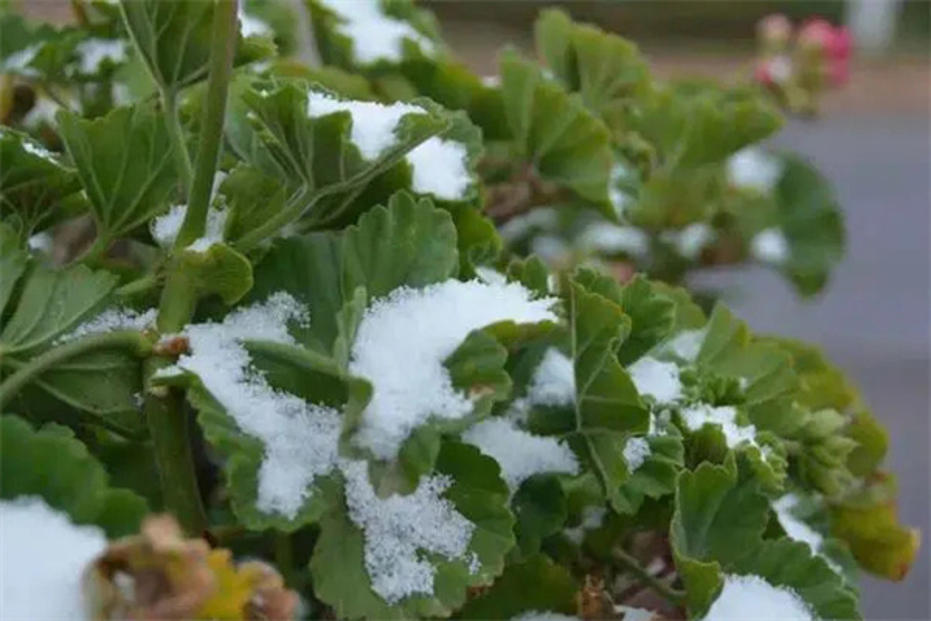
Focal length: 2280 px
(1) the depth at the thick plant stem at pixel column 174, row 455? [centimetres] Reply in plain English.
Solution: Somewhere near 53.6 centimetres.
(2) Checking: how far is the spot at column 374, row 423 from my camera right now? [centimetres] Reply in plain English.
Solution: 50.3 centimetres.
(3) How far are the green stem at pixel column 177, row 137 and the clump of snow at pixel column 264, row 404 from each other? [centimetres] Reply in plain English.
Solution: Around 7.4 centimetres, point to point.
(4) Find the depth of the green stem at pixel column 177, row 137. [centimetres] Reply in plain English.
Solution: Close to 55.2 centimetres.
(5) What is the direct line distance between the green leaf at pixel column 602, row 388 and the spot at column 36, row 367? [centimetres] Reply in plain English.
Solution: I'd say 13.5 centimetres.
